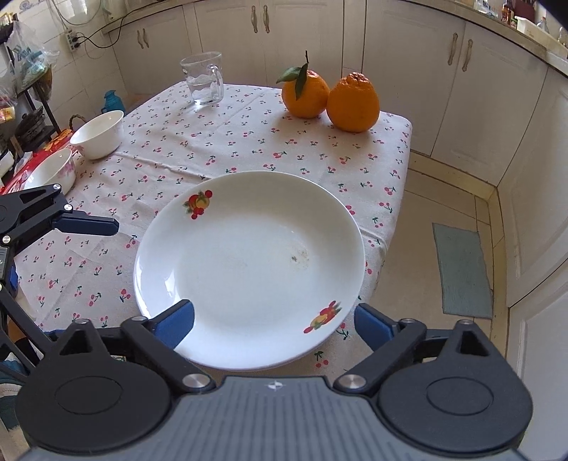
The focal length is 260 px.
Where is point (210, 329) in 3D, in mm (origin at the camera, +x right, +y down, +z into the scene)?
(-48, 63, 184)

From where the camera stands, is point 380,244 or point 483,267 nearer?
point 380,244

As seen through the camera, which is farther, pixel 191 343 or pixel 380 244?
pixel 380 244

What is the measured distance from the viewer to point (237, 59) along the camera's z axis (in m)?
1.067

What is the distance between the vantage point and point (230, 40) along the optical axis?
3.238ft

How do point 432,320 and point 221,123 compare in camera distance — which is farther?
point 432,320

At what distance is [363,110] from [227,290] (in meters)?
0.297

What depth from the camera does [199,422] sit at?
1.55 inches

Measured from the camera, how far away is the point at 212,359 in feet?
0.486

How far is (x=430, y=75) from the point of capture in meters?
0.728

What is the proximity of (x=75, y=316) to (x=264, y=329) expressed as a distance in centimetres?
20.3

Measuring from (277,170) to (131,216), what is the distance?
188 millimetres

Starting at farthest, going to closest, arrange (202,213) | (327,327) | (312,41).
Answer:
1. (312,41)
2. (202,213)
3. (327,327)

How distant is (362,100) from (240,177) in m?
0.212

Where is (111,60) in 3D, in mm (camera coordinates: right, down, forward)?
(-1161, -1294, 1262)

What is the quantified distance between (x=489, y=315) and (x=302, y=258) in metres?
0.893

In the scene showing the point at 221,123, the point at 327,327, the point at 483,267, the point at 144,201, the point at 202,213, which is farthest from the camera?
the point at 483,267

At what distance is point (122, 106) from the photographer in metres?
1.367

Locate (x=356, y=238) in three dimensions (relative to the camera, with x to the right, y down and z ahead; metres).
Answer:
(0.062, -0.004, 0.194)

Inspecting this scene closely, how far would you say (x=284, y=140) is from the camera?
0.357 meters

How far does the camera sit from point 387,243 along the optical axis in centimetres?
25.4

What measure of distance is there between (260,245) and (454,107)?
105.6cm

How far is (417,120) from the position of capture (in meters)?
0.911
